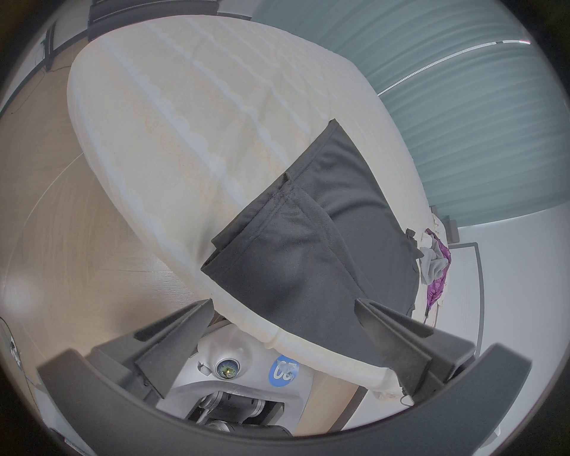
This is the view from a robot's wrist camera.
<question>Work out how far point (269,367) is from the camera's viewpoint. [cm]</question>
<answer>around 27.5 cm</answer>
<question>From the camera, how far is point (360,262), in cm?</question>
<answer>around 22.6 cm</answer>
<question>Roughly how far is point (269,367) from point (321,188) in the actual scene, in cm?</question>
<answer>around 38.8 cm</answer>
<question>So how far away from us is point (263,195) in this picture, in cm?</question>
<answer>around 15.1 cm</answer>
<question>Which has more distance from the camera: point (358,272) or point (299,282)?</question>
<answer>point (358,272)</answer>
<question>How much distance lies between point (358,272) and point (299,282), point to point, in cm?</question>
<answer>around 11.6 cm</answer>
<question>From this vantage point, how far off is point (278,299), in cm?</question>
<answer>around 14.1 cm</answer>
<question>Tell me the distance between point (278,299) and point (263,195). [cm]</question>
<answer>around 10.2 cm</answer>
